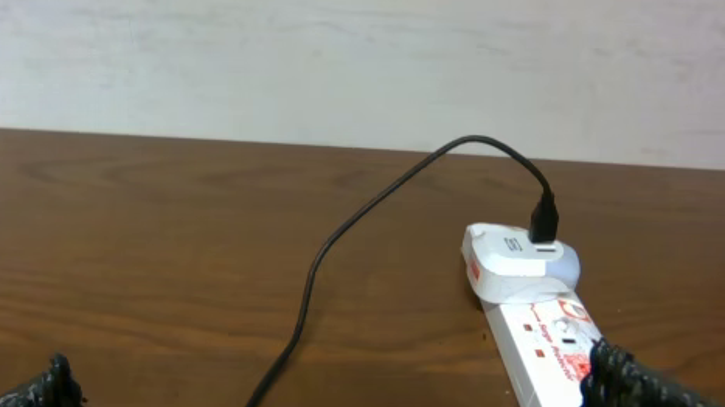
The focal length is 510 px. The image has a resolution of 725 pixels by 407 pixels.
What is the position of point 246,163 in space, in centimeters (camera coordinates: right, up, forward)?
(-13.1, 4.4, 55.8)

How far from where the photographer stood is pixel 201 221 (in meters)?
0.447

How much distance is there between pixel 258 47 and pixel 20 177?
284 millimetres

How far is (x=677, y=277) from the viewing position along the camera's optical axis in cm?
43.5

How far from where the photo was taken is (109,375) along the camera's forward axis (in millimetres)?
288

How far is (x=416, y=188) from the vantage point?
538mm

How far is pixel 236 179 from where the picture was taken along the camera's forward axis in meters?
0.523

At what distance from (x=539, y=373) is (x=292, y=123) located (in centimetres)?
40.8

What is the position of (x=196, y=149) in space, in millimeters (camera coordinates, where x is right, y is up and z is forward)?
(-195, 63, 581)

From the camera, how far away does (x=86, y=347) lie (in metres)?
0.306

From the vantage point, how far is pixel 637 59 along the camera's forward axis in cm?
58.4

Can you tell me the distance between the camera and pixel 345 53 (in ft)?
1.853

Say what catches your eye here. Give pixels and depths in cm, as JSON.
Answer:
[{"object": "white adapter", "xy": [506, 253], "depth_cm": 34.6}]

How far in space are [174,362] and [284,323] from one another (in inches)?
3.01

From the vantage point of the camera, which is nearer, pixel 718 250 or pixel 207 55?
pixel 718 250

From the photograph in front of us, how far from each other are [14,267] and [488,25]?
507 millimetres

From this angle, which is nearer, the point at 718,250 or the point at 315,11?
the point at 718,250

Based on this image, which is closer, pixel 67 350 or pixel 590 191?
pixel 67 350
